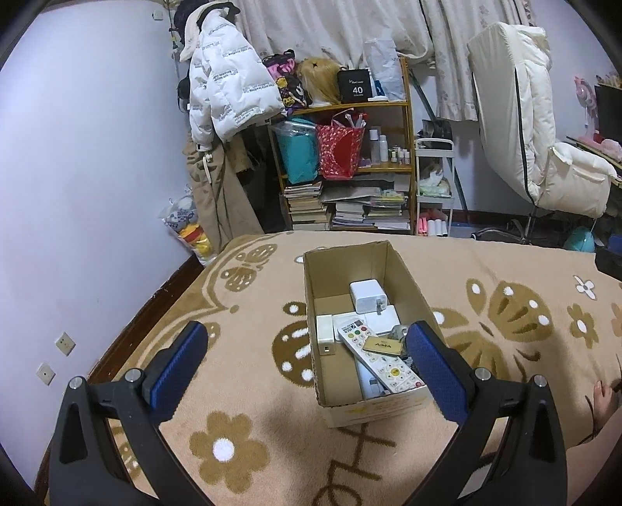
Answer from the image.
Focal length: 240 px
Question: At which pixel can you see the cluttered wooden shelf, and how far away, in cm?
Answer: (404, 156), 104.4 centimetres

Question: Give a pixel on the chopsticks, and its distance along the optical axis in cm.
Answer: No chopsticks visible

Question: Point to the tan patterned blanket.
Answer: (249, 393)

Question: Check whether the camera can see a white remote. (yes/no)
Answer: Yes

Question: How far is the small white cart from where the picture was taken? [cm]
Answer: 102.9 centimetres

